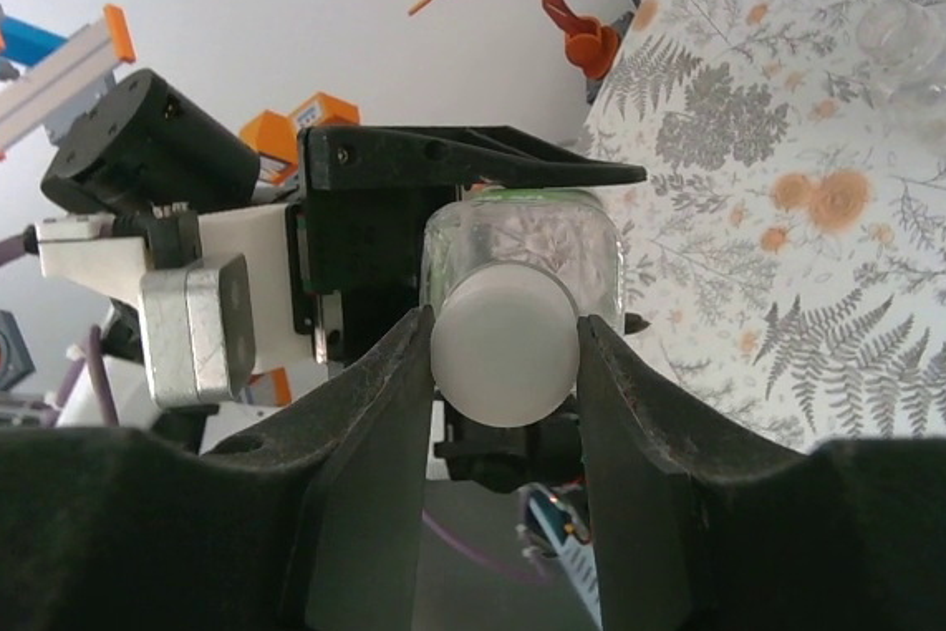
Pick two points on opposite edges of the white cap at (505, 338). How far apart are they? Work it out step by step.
Physical size ≈ 3.4 cm
Edges: (505, 264), (505, 426)
Size in pixels = 426 - 264 = 162 px
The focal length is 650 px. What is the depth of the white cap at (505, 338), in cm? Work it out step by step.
Distance from the camera = focal length · physical size / size in pixels = 650 · 3.4 / 162 = 13.6 cm
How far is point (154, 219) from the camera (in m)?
0.194
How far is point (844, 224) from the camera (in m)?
0.453
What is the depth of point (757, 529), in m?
0.047
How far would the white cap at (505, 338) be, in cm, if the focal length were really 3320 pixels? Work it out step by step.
Distance from the camera = focal length · physical size / size in pixels = 3320 · 3.4 / 162 = 69.7 cm
